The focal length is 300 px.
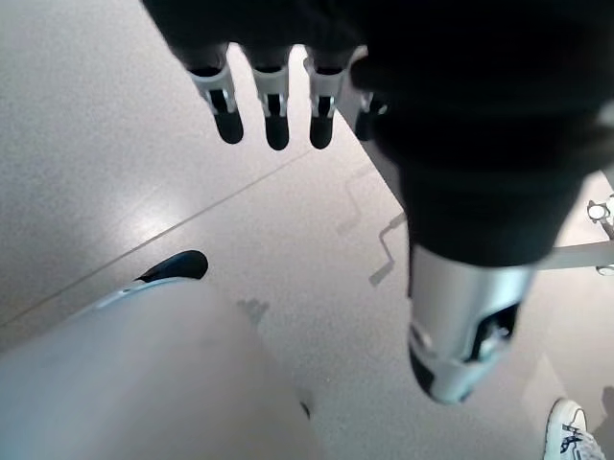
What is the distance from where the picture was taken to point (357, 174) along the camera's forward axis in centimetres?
78.4

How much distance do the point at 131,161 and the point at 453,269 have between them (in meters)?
0.700

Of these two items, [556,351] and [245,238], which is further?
[556,351]

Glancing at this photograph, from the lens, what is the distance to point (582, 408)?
81.2cm

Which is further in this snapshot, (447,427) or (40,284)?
(447,427)

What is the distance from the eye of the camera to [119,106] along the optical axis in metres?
0.639

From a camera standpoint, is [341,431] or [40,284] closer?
[40,284]

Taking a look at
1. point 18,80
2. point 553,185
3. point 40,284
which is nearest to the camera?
point 553,185

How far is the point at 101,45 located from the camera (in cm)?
66.0

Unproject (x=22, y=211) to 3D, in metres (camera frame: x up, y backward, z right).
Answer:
(0.061, -0.541, -0.523)

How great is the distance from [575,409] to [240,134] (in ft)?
3.626

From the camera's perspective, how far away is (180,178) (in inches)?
25.19

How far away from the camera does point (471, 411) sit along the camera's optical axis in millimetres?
740

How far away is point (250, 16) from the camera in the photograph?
0.075m

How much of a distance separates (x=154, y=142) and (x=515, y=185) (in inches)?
28.48

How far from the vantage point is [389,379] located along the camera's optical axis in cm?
68.0

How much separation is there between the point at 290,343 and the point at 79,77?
711 mm

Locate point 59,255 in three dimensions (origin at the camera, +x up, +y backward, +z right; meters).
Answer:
(-0.019, -0.541, -0.456)

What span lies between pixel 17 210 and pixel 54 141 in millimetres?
150

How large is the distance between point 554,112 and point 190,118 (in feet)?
2.460

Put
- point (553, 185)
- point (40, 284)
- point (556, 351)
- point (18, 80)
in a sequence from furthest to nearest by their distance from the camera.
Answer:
point (556, 351), point (18, 80), point (40, 284), point (553, 185)

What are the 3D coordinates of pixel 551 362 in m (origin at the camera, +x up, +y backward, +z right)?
(-0.340, -0.861, 0.688)

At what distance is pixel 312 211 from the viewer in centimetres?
71.7
